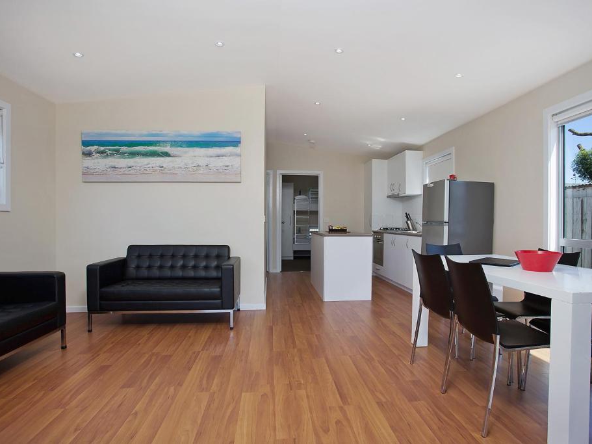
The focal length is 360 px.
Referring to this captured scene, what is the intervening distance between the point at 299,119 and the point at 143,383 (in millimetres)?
4274

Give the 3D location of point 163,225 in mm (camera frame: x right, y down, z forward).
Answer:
(-1572, 38, 4299)

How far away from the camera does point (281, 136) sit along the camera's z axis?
688 centimetres

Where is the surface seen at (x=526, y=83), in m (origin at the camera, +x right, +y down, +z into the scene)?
(2.27, -1.37, 3.44)

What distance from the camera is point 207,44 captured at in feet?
10.5

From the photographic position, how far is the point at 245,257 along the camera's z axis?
4.33m

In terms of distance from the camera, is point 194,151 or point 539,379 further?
point 194,151

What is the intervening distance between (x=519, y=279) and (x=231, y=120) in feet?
11.5

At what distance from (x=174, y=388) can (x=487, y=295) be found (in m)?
1.93

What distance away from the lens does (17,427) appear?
186 cm

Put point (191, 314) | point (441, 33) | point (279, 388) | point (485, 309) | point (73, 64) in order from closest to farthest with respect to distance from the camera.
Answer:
point (485, 309)
point (279, 388)
point (441, 33)
point (73, 64)
point (191, 314)

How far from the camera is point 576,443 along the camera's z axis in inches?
57.3

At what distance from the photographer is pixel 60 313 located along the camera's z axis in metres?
2.96

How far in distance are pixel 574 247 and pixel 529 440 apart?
232 centimetres

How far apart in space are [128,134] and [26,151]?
0.99 metres

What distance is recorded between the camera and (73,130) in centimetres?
425

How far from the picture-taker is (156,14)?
2.69 metres

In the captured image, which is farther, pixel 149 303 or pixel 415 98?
pixel 415 98

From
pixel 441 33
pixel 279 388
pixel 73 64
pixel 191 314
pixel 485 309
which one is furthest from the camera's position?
pixel 191 314

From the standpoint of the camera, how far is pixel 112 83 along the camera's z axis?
3.84 meters

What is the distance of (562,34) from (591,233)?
1.72m

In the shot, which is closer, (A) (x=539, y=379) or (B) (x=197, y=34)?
(A) (x=539, y=379)

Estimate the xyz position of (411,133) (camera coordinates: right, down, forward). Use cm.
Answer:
(184, -140, 560)
